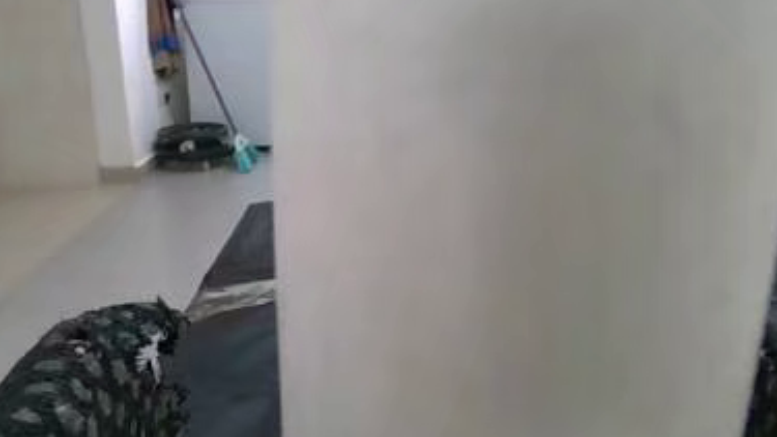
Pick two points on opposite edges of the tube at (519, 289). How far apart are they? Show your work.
Physical size ≈ 3.8 cm
Endpoints: (280, 289), (769, 289)
Size in the image = 769 - 280 = 489 px
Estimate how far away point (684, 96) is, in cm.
5.5
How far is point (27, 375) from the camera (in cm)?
7.8
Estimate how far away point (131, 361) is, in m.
0.086
